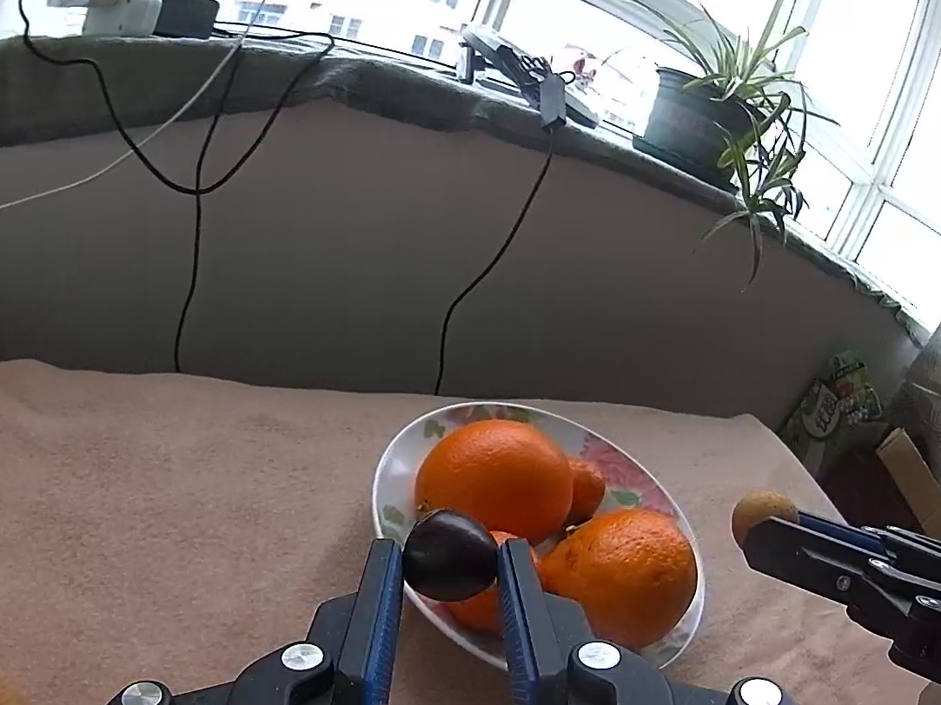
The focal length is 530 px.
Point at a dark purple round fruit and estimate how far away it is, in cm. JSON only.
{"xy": [448, 555], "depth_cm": 12.3}
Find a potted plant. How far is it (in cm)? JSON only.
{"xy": [732, 120], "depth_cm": 44.0}
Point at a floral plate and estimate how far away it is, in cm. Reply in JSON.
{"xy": [632, 484], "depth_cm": 30.7}
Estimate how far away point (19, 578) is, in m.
0.17
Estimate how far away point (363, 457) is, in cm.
29.5
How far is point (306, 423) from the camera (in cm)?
30.2
